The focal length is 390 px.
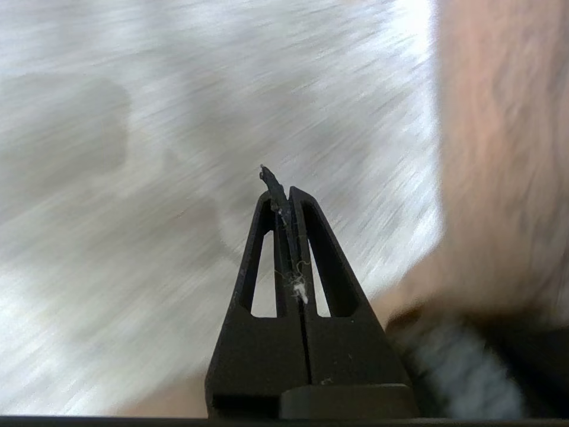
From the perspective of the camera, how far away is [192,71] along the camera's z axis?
0.192 m

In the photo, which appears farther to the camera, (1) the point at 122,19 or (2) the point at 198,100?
(2) the point at 198,100

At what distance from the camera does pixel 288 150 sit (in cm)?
23.7

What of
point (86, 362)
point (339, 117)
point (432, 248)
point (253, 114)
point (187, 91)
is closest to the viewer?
point (187, 91)

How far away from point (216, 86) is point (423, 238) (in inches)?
9.35

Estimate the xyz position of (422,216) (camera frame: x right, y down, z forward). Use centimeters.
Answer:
(11.5, 0.2, 33.4)

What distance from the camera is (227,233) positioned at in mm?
255

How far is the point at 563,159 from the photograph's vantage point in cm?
38.4

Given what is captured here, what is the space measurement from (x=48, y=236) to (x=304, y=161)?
15.9cm

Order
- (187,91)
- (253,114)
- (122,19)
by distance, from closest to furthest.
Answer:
(122,19) < (187,91) < (253,114)

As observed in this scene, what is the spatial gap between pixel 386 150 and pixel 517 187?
0.601ft

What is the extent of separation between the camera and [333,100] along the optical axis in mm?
231

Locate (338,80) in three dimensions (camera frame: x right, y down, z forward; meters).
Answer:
(0.031, -0.076, 0.226)

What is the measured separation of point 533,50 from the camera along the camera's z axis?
29.0cm

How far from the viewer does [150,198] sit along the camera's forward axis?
0.727 feet

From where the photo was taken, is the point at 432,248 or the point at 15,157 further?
the point at 432,248

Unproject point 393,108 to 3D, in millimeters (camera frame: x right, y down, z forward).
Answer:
(69, -68, 255)

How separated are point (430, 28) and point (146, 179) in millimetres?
191

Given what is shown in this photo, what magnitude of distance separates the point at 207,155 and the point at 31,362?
0.194 m

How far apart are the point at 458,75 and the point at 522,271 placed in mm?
301

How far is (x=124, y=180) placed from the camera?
21.0 centimetres

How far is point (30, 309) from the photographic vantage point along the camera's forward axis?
0.230 metres
